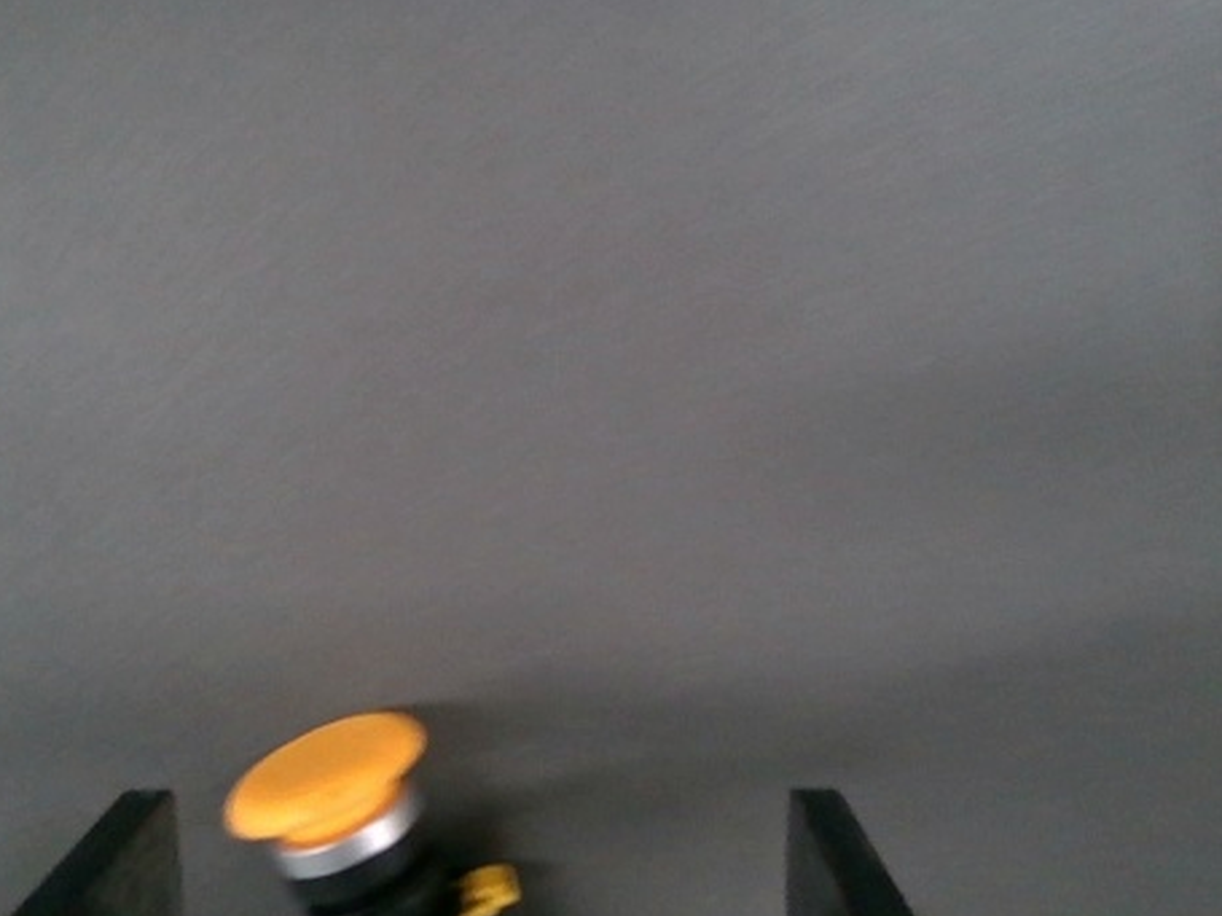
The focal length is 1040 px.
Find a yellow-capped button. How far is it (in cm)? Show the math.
Pixel: (337, 777)
Edge pixels: (233, 832), (425, 736)
Apparent size = √((425 - 233)² + (832 - 736)²) = 215 px
Actual size ≈ 4.1 cm
Distance = focal length × actual size / apparent size = 1040 × 4.1 / 215 = 19.8 cm
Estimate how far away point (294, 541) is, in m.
0.220
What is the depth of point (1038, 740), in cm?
22.0
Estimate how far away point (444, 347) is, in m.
0.214
